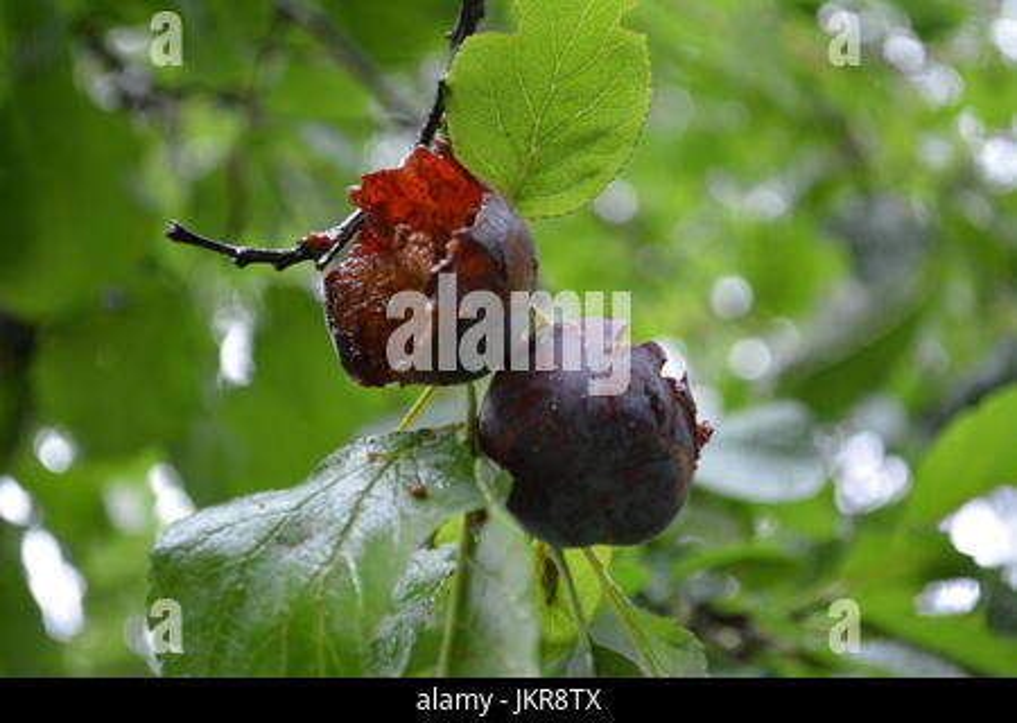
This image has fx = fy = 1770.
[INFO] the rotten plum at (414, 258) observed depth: 28.8 cm
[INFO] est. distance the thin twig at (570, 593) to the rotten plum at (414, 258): 6.3 cm
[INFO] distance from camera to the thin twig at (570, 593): 29.9 cm
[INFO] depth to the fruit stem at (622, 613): 31.1 cm
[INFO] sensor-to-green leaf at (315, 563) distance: 27.8 cm
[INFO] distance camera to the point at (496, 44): 29.8 cm
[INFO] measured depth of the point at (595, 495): 28.3 cm
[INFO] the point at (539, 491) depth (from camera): 28.4 cm
